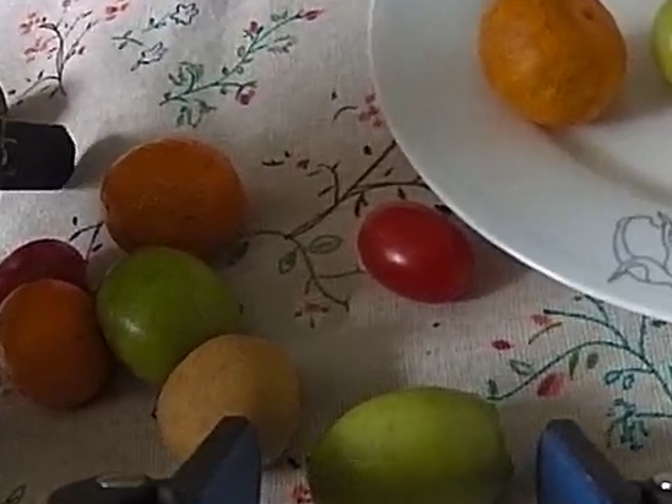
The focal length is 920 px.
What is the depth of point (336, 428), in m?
0.159
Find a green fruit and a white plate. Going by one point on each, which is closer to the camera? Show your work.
Green fruit: at (408, 465), depth ~ 15.1 cm
White plate: at (648, 211), depth ~ 18.2 cm
Depths: 15.1 < 18.2
Closer to the camera: green fruit
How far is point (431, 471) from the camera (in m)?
0.151
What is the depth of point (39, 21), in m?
0.310
